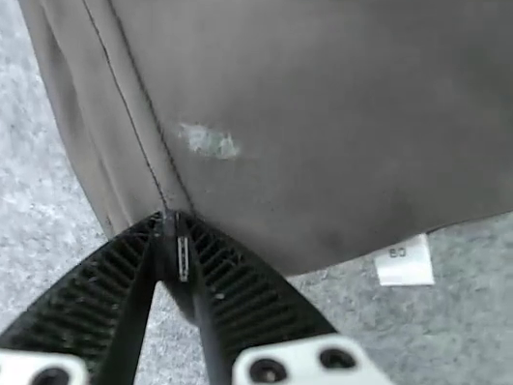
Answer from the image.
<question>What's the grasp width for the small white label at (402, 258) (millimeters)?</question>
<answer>It's about 18 millimeters across.</answer>
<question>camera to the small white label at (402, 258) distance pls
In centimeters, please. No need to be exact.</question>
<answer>Roughly 15 centimeters from the viewpoint.</answer>
